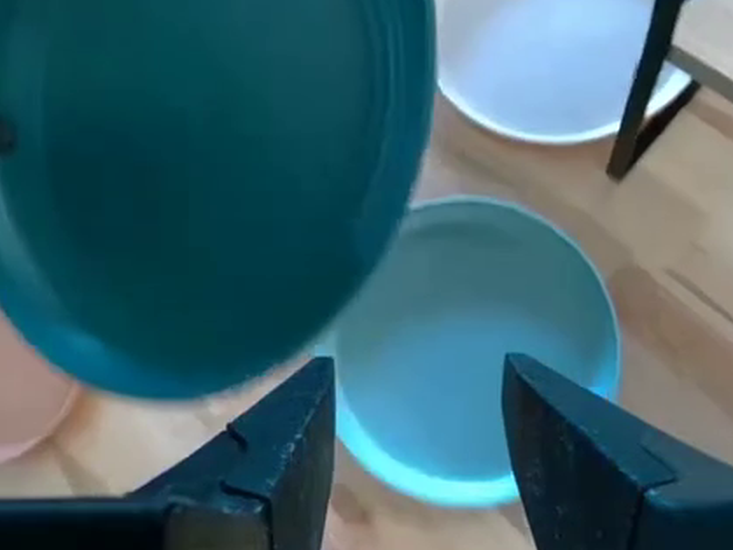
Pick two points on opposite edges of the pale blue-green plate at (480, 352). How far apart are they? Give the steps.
Real size: about 18.9 cm
Edges: (389, 486), (561, 233)
Size in the image = sqrt((561 - 389)^2 + (486 - 233)^2) = 306 px
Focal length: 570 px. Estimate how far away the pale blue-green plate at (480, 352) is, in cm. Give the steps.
Depth = focal length * real size / size in the image = 570 * 18.9 / 306 = 35.2 cm
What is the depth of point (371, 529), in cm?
36.0
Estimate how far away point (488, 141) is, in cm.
38.3
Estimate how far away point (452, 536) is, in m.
0.349
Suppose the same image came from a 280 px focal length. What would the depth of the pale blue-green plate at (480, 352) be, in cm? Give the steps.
Depth = focal length * real size / size in the image = 280 * 18.9 / 306 = 17.3 cm
